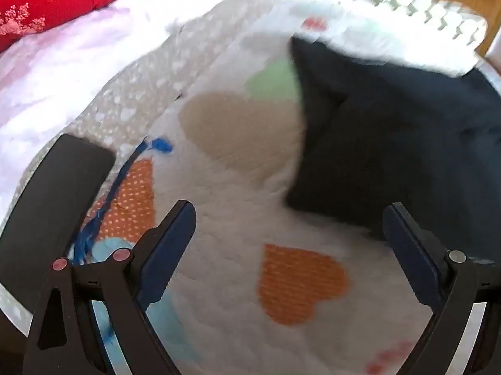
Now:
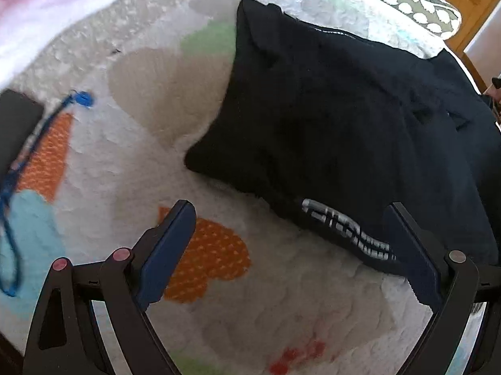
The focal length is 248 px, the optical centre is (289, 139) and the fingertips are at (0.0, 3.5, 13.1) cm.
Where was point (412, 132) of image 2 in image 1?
[462, 151]
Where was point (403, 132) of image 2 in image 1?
[455, 152]
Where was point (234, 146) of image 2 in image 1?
[323, 182]
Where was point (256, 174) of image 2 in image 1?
[347, 205]
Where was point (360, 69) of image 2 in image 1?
[412, 97]
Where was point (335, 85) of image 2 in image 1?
[395, 115]
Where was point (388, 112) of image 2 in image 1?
[441, 136]
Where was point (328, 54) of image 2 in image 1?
[382, 85]
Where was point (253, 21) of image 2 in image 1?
[310, 59]
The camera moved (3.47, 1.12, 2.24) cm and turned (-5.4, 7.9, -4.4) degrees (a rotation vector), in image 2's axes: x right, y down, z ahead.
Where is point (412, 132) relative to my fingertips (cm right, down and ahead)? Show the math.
Match in image 1: (462, 151)
Lens distortion: too large to triangulate
Depth ≈ 21.6 cm
Right of the camera ≈ 11.8 cm
Down from the camera ≈ -0.7 cm
Offset = (right, down, depth) - fingertips = (11.8, -0.7, 21.6) - (0.0, 3.5, 13.1) = (11.8, -4.2, 8.5) cm
Would the fingertips close on that exact spot? no
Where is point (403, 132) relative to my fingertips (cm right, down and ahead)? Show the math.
Match in image 1: (455, 152)
Lens distortion: too large to triangulate
Depth ≈ 21.0 cm
Right of the camera ≈ 10.5 cm
Down from the camera ≈ -0.6 cm
Offset = (right, down, depth) - fingertips = (10.5, -0.6, 21.0) - (0.0, 3.5, 13.1) = (10.5, -4.1, 7.9) cm
Would the fingertips close on that exact spot? no
